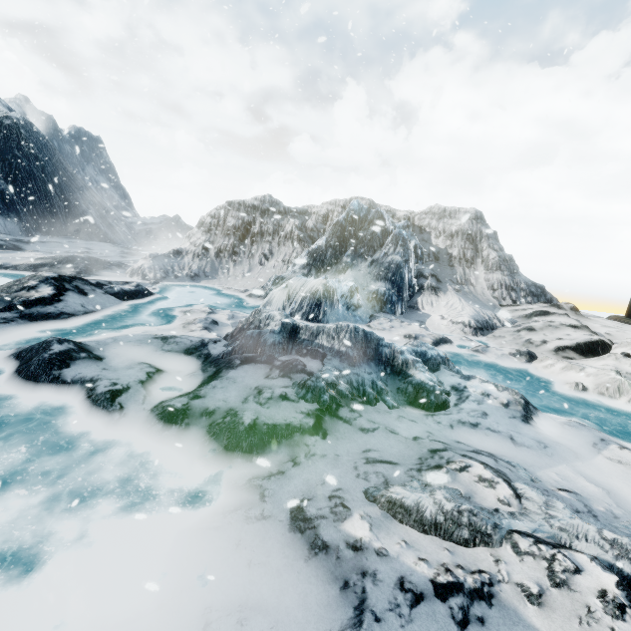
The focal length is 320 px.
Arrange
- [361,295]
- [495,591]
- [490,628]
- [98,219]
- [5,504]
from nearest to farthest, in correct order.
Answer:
1. [490,628]
2. [495,591]
3. [5,504]
4. [361,295]
5. [98,219]

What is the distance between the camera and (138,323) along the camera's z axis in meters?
9.63

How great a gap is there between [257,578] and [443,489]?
2.06 m

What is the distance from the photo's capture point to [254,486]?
11.9ft

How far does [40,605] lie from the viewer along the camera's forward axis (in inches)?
100

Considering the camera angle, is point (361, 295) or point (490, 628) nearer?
point (490, 628)

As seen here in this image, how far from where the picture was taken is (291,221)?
19918mm

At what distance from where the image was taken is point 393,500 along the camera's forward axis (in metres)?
3.38

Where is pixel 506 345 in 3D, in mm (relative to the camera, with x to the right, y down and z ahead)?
(6501, 1012, 10822)

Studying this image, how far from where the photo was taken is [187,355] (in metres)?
7.03

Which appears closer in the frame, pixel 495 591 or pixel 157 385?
pixel 495 591

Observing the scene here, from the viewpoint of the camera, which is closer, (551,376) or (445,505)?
(445,505)

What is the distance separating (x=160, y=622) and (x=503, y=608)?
8.79 ft

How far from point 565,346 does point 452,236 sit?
31.4 feet

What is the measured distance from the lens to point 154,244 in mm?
34935

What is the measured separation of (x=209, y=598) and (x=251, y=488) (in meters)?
1.08

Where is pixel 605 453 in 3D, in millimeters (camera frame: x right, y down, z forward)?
(4671, 2213, 5120)

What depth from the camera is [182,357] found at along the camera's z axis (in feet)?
22.9

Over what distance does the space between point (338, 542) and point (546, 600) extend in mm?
1685

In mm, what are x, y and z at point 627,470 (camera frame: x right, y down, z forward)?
(4661, 2306, 4749)

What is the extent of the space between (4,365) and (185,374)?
3.19 meters

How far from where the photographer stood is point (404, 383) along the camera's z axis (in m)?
6.22

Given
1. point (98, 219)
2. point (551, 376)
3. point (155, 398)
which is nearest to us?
point (155, 398)
